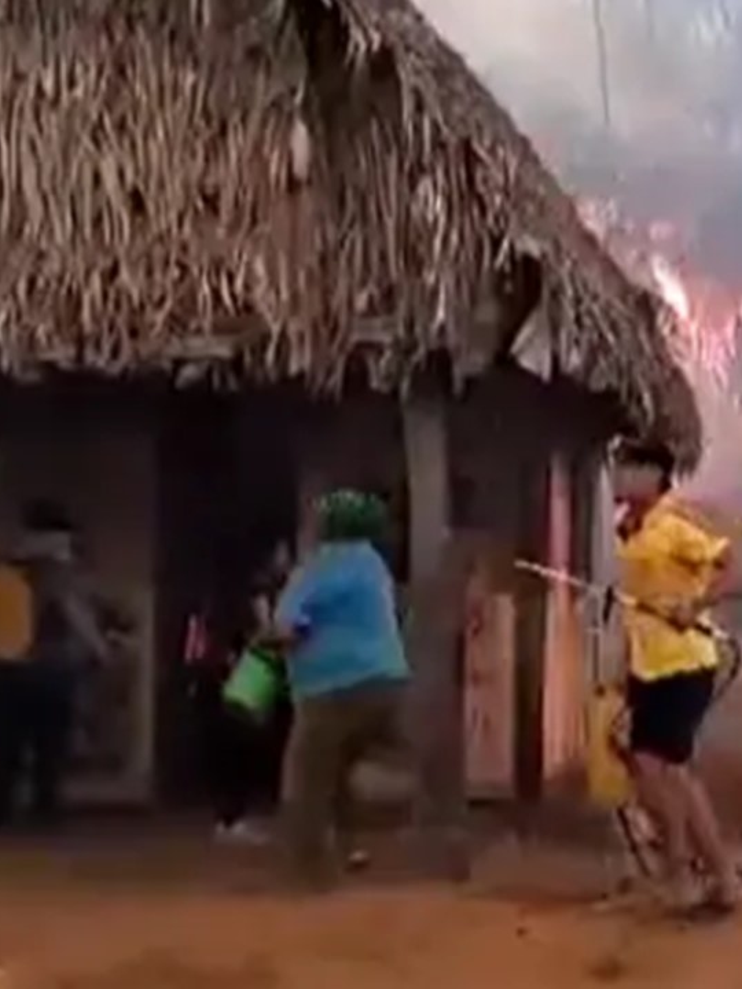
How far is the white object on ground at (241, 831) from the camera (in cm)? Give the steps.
Edges: (212, 832), (271, 835)
True span ≈ 23.8 cm
Span in the image = √((271 - 212)² + (835 - 832)²) = 59 px
Focal length ≈ 2950 px
Depth = focal length · true span / span in the image = 2950 · 23.8 / 59 = 1190.0 cm
